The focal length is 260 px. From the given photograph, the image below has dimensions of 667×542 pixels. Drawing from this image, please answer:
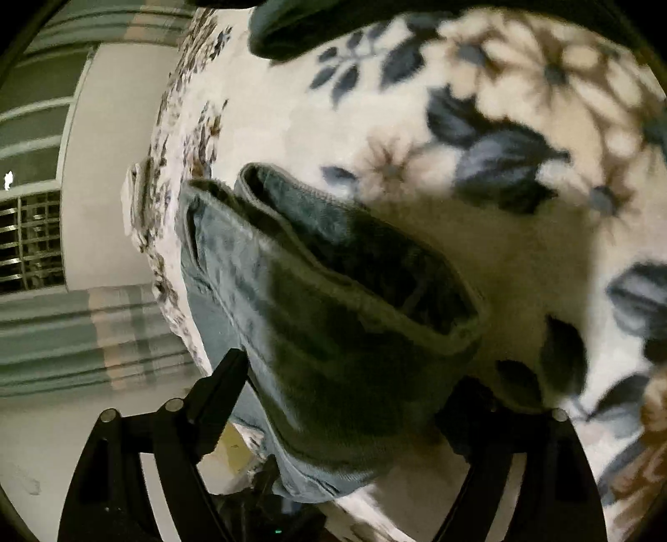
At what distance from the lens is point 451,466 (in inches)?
3.43

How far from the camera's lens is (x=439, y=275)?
8.2 cm

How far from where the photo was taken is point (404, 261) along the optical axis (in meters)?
0.09

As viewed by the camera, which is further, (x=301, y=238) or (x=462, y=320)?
(x=301, y=238)

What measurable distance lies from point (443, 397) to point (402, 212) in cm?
6.9

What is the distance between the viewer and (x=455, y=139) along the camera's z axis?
72 mm

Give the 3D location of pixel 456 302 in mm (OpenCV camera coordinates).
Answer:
(41, 6, 77)

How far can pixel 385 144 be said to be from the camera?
3.63 inches

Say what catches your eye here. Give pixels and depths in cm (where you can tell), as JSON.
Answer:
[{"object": "barred window", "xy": [33, 237]}, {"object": "floral blanket", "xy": [520, 124], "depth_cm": 5.3}]

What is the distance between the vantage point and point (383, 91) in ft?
0.28

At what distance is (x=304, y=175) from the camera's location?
12.9 centimetres

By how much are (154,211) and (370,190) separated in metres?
0.70

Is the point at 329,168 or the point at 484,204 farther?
the point at 329,168

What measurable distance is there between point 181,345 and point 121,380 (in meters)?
0.49

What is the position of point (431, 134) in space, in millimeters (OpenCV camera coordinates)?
(37, -54, 78)

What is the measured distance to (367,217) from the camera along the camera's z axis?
0.331 feet

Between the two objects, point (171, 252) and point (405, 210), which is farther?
point (171, 252)

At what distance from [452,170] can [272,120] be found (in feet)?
0.42
